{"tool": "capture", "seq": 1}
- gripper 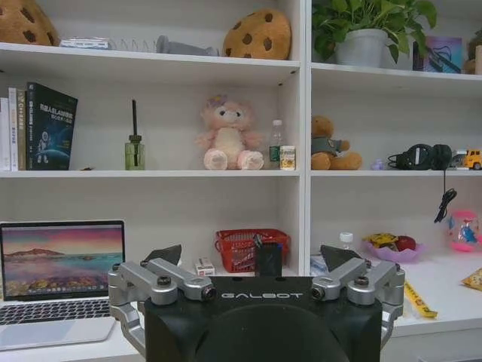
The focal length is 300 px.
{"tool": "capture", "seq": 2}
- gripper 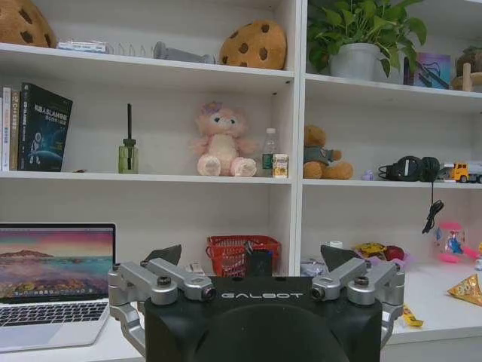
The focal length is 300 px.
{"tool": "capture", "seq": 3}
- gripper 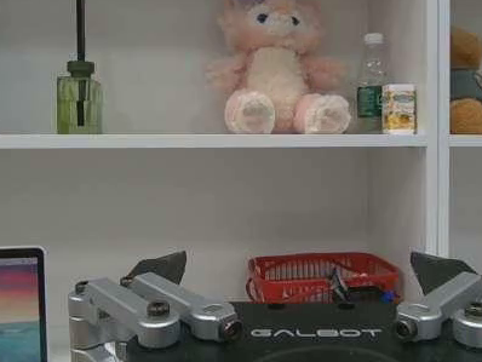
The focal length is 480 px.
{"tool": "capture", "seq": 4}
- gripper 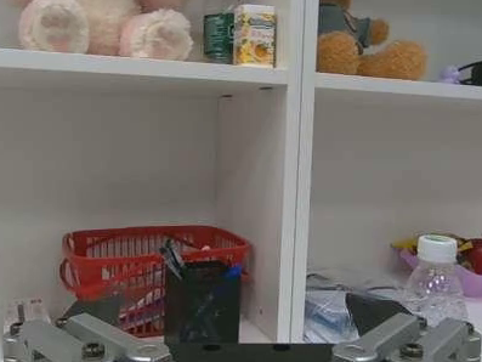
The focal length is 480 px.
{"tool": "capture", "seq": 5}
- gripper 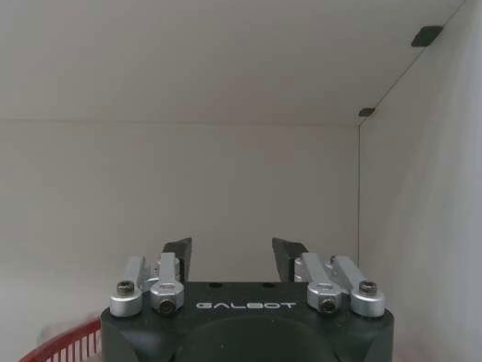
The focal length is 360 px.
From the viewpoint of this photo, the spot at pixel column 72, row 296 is 40.0 cm away.
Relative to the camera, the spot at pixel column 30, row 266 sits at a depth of 40.7 cm.
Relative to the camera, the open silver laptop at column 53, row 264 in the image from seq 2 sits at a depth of 75.2 cm.
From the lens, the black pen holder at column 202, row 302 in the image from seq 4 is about 52.7 cm away.
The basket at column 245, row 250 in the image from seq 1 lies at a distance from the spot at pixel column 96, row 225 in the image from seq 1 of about 47.2 cm.
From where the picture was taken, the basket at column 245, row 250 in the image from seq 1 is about 98.6 cm away.
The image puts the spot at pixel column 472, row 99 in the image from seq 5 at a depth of 17.1 cm.
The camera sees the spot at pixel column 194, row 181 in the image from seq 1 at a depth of 112.8 cm.
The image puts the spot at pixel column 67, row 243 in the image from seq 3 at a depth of 89.3 cm.
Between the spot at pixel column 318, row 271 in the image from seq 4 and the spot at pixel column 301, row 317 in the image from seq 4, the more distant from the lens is the spot at pixel column 318, row 271 in the image from seq 4.
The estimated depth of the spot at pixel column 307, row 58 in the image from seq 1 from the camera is 92.6 cm.
